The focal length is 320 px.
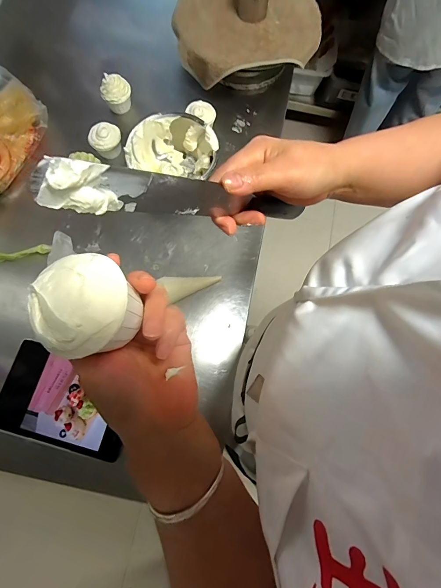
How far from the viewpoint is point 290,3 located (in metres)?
0.72

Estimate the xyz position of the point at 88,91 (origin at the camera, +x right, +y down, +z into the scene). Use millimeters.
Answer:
(-584, -895, 1411)

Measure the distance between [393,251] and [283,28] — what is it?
28.91 inches

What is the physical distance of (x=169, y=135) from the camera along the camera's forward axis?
683 millimetres

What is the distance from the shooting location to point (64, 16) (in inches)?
46.72

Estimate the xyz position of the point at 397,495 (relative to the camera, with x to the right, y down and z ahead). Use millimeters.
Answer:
(88, 100, 158)

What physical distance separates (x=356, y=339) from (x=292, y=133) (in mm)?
1791

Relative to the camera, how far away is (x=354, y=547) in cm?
15.9

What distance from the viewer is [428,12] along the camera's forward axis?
2.768ft

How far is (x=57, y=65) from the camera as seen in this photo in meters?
1.30

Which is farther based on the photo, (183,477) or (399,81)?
(399,81)

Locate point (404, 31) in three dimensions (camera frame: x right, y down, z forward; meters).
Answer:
(0.521, -0.742, 0.903)

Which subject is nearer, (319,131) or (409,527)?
(409,527)

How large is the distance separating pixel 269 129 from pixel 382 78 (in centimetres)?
62.1

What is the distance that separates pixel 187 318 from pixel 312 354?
41.1 centimetres

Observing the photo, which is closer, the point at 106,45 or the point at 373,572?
the point at 373,572

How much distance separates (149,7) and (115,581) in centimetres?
205.7

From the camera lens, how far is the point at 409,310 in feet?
0.64

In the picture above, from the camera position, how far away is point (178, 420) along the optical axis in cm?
23.1

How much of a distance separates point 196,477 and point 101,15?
1.59 m

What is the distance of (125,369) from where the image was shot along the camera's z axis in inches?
8.78

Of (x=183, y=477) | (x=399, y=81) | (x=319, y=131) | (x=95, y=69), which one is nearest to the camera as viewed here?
(x=183, y=477)

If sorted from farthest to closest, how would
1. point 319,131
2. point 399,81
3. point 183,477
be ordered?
1. point 319,131
2. point 399,81
3. point 183,477
